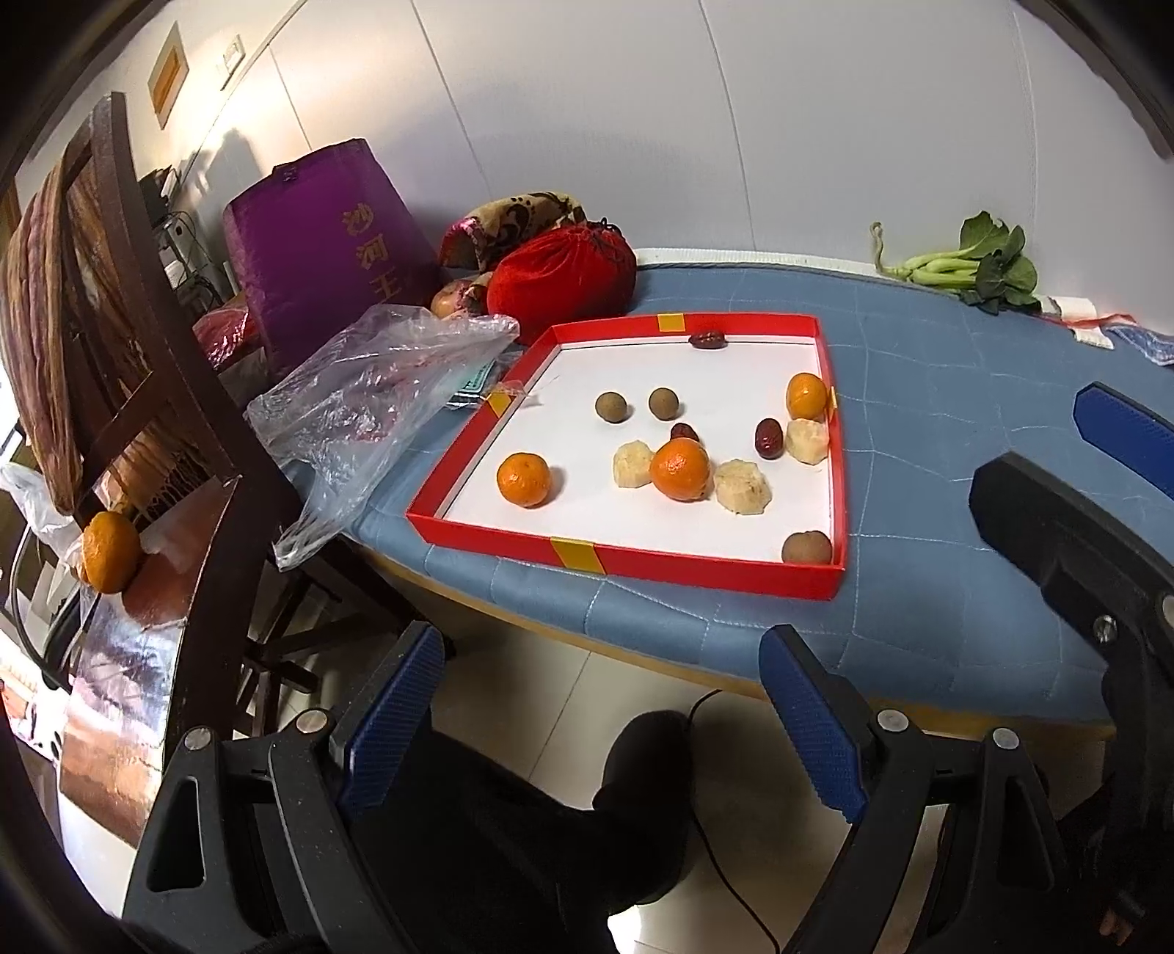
Ignoring perspective, the bigger of the tangerine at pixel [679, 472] and the red pouch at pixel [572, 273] is the red pouch.
Shifting the tangerine at pixel [679, 472] onto where the red-walled tray at pixel [544, 405] is means going, along the camera's axes, 3.5 in left, 2.6 in up and 5.0 in forward.
To place the purple bag at pixel [323, 240] at the tangerine, the robot would have to move it horizontally to the right in the image.
Measured along the camera's axes, the move that sends the purple bag at pixel [323, 240] to where the red pouch at pixel [572, 273] is comes to 11.2 in right, 2.7 in down and 1.3 in forward.
